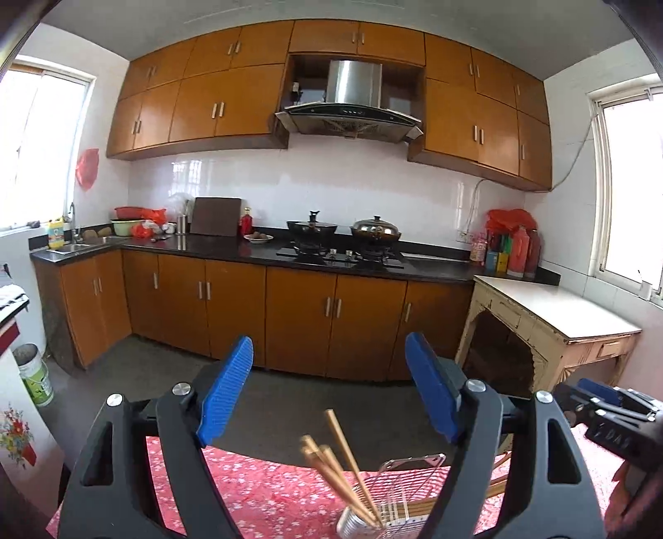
Work out how far the point at <431, 234> is from the camera's viewpoint. Report lengths in feet.
Answer: 5.8 ft
What distance is the point at <177, 223> from the camera at? Report lengths in feet.
Answer: 5.8 ft
How far off is the point at <325, 70> from whoever took this picture? Report lengths in feet.
Answer: 4.6 ft
From this vantage point, how far off is the point at <535, 372>? Report lengths in feet.
Answer: 2.1 ft
Say whether the point at <340, 131> is located less than 3.9 ft from the camera that shot this. (Y/N)
Answer: N
